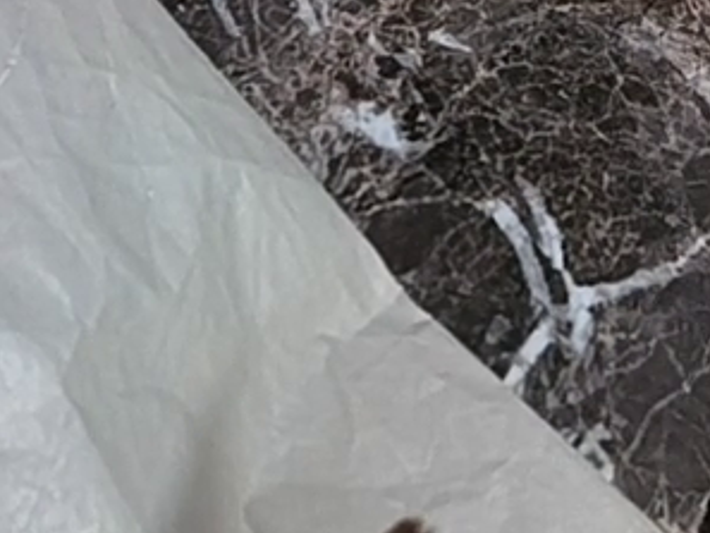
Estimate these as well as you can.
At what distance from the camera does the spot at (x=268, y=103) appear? 14.3 cm
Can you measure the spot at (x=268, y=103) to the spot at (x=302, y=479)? 6.8 cm
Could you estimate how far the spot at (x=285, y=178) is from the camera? 12.8 cm
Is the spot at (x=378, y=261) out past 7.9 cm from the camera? yes
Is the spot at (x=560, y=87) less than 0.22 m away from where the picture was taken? yes
